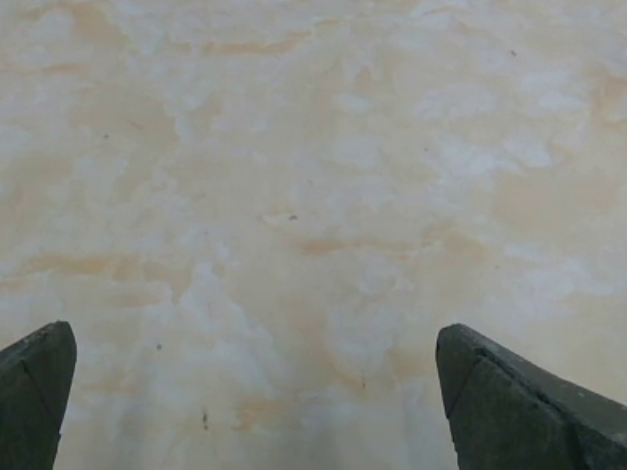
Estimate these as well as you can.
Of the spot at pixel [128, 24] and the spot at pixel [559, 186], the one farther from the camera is the spot at pixel [128, 24].
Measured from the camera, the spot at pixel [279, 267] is 0.246 metres away.
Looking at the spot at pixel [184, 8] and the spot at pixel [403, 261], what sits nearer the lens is the spot at pixel [403, 261].
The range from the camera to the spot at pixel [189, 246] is 0.253 metres.
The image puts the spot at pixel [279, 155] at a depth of 0.281 metres.
